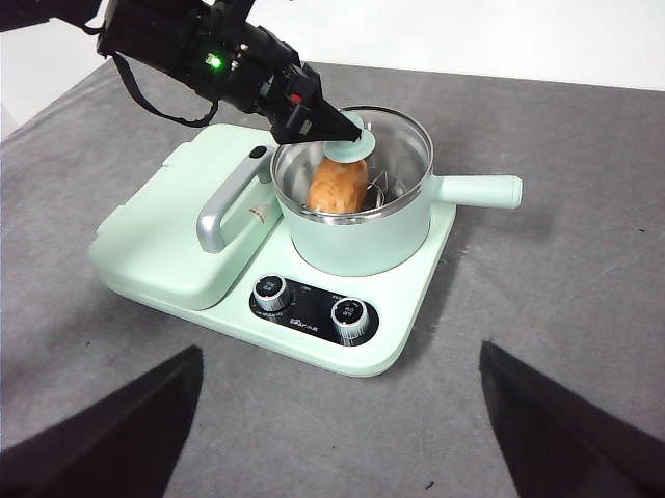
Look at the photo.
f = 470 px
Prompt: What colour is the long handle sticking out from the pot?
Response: Pale mint green

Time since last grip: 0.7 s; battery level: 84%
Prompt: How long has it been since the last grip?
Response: It has been 0.7 s since the last grip.

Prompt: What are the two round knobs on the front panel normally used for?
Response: They are turned to adjust the appliance's settings.

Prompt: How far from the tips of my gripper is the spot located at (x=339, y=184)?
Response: Around 330 mm to the spot located at (x=339, y=184).

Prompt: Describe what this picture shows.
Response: A black robotic gripper reaches over a metal-lined pot holding a brown-orange object, on a pale green cooking appliance with two knobs, set on a dark grey surface.

